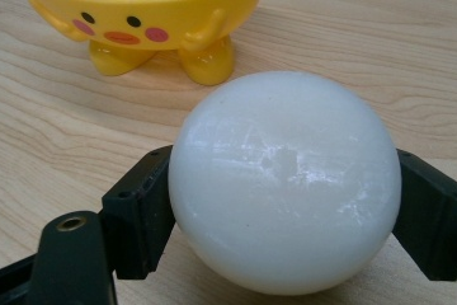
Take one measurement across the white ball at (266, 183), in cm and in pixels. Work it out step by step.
Actual size ≈ 6.1 cm
Edges: (169, 183), (400, 183)
Size in the image = 400 - 169 = 231 px
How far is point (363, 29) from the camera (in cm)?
18.1
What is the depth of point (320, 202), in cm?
6.5
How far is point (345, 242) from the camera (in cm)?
6.4
